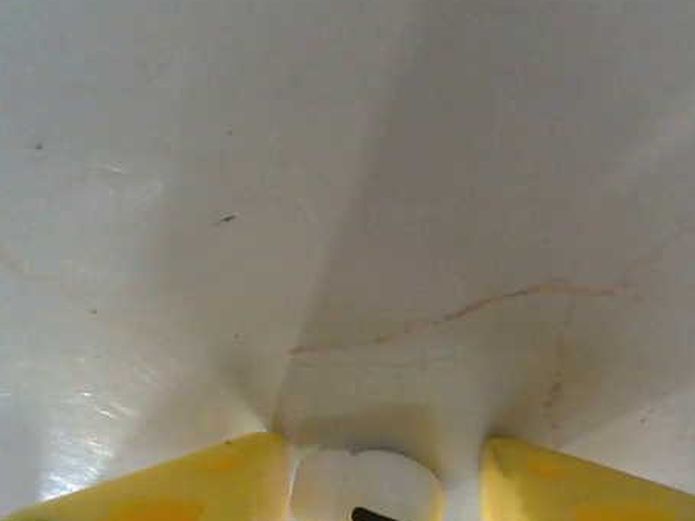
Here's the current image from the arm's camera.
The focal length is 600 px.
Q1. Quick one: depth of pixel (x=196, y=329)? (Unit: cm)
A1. Approx. 7.9 cm

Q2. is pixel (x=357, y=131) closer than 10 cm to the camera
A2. Yes

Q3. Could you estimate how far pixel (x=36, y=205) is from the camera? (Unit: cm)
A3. Approx. 6.9 cm

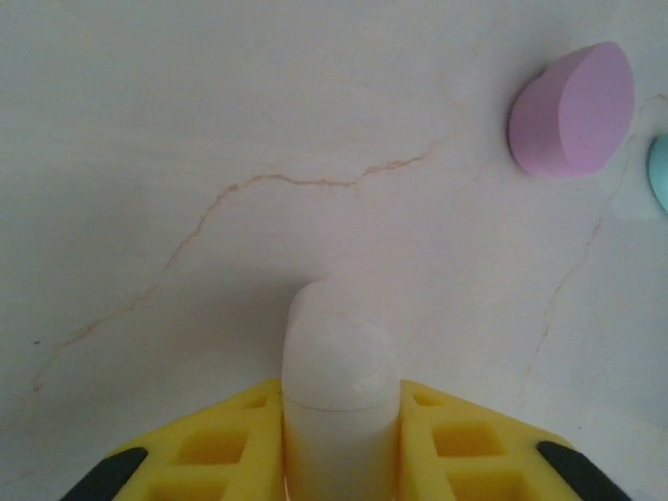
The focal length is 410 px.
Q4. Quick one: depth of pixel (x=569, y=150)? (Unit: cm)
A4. Approx. 14.7 cm

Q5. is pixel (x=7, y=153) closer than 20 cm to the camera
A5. Yes

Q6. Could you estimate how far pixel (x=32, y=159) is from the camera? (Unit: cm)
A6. Approx. 8.6 cm

